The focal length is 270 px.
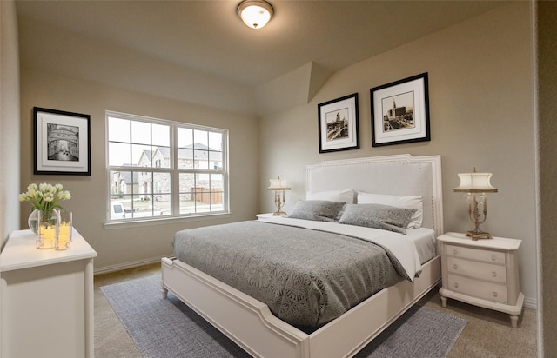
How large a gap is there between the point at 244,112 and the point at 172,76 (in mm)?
1508

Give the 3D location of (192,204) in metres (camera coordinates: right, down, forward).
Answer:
(-1.43, 0.43, 4.46)

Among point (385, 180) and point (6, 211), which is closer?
point (6, 211)

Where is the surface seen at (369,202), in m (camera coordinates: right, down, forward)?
(1.07, 0.27, 3.14)

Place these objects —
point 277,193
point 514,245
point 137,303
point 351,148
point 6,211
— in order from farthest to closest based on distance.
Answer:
point 277,193
point 351,148
point 137,303
point 514,245
point 6,211

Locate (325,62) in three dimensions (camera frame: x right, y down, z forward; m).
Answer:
(0.65, -1.60, 3.66)

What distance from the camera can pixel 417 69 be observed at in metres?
3.12

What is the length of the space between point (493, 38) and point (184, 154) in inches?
163

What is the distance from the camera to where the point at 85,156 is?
3352 millimetres

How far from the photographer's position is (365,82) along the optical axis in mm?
3578

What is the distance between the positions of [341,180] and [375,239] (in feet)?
5.57

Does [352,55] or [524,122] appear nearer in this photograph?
[524,122]

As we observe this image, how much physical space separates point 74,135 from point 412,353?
13.3 ft

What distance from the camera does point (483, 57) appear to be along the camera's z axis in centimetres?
267

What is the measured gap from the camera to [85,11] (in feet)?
8.37

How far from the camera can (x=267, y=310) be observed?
1.55 meters

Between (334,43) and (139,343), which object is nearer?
(139,343)

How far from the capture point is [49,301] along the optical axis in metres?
1.30

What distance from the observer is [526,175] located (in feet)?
7.95

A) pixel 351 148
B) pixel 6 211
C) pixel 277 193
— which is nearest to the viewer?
pixel 6 211

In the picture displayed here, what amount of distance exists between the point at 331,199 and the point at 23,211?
353cm

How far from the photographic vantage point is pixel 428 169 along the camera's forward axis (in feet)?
9.72

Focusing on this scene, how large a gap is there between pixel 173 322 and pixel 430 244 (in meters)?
2.45
